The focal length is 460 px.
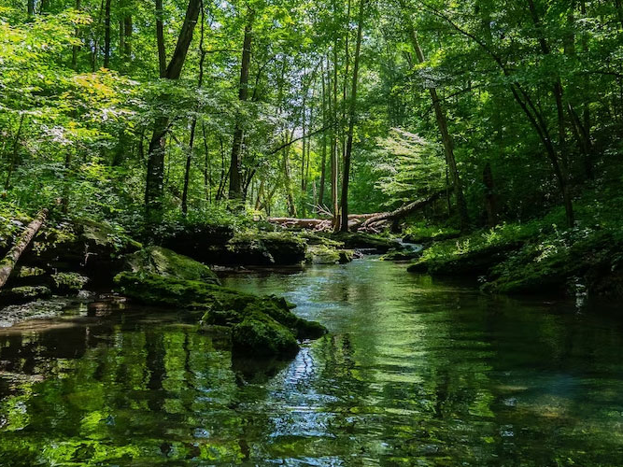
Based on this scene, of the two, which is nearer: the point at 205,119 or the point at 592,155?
the point at 205,119

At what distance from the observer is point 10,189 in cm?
747

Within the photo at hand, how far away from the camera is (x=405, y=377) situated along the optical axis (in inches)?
175

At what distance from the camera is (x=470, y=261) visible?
1254cm

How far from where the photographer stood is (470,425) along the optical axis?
3.26 metres

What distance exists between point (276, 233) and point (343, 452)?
15059 millimetres

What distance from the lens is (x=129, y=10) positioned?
50.0 feet

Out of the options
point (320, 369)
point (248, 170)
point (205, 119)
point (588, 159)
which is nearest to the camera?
point (320, 369)

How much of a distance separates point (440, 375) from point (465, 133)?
1494cm

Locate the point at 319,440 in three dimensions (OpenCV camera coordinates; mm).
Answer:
(56, 1342, 3009)

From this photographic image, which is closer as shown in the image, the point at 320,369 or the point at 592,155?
the point at 320,369

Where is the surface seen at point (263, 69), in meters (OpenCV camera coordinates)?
(-2.12, -7.32, 20.79)

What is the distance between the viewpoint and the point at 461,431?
3143mm

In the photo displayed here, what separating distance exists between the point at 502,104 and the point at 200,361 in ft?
40.6

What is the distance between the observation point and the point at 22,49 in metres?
6.61

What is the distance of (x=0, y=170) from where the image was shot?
835 centimetres

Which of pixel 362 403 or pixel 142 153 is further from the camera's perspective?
pixel 142 153

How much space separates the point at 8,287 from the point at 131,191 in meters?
6.85

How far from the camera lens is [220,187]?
63.4 ft

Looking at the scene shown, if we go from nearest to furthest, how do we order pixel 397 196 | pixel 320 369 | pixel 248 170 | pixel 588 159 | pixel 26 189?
1. pixel 320 369
2. pixel 26 189
3. pixel 588 159
4. pixel 248 170
5. pixel 397 196

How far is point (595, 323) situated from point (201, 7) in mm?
14484

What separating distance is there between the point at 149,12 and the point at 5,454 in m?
16.2

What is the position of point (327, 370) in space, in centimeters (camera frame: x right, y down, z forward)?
(16, 139, 470)
